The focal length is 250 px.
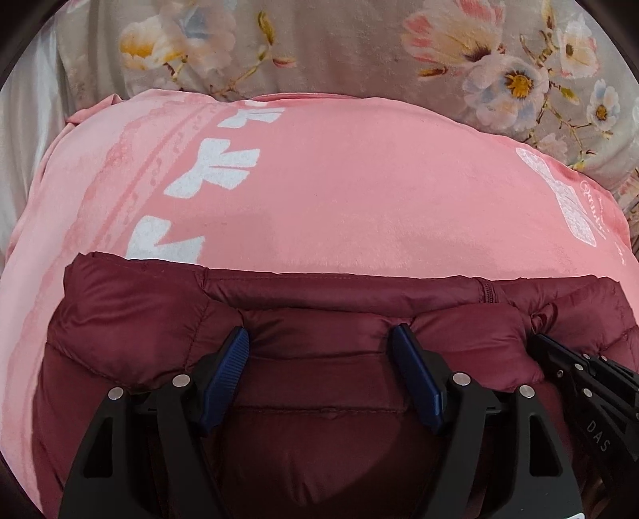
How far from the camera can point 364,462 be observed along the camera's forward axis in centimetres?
7.2

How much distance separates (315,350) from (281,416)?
0.034m

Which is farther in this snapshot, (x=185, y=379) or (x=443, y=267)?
(x=443, y=267)

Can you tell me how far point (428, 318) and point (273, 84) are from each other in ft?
1.513

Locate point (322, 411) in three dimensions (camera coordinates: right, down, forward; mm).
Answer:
(1, 58, 89)

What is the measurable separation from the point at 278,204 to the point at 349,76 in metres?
0.311

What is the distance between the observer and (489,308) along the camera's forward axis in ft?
0.376

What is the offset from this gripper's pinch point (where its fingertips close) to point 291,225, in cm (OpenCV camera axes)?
(-2.4, -7.0, 7.4)

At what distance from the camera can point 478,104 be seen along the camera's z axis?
33.4cm

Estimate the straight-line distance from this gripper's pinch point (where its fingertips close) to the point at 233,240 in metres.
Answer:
0.108

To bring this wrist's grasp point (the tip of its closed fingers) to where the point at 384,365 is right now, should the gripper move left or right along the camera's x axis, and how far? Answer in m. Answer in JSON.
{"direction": "right", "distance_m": 0.029}

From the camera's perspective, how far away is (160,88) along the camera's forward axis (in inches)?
12.72

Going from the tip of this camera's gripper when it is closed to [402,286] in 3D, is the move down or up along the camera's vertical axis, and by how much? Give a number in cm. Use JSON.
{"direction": "up", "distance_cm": 2.5}

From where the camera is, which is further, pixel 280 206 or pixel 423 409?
pixel 280 206

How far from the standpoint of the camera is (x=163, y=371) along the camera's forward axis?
0.091 meters

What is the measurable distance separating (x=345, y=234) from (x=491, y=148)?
35.3cm

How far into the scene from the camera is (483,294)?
0.123 metres

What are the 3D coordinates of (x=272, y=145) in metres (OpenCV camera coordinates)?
(-0.060, -0.153, 0.279)

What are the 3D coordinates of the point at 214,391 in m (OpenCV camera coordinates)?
(-0.036, 0.042, 0.071)

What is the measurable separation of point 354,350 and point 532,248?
0.254m

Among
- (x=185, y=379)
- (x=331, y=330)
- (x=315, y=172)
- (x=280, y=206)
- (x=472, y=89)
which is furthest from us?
(x=472, y=89)

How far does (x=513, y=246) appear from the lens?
0.204 m

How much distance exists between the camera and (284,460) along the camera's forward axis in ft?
0.240

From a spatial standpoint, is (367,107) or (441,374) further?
(367,107)

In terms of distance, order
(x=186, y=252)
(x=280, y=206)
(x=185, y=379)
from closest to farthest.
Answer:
(x=185, y=379) < (x=186, y=252) < (x=280, y=206)

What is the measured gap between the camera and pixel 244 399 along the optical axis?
92 millimetres

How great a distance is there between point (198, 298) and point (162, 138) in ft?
0.919
